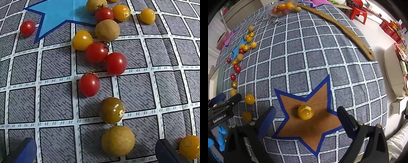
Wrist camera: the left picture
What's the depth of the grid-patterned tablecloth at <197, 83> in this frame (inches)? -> 5.5in.
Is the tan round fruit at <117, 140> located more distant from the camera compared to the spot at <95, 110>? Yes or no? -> No.
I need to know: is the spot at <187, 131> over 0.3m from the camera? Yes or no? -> No.
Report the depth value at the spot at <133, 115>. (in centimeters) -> 12.8cm.
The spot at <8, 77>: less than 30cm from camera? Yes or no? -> Yes.
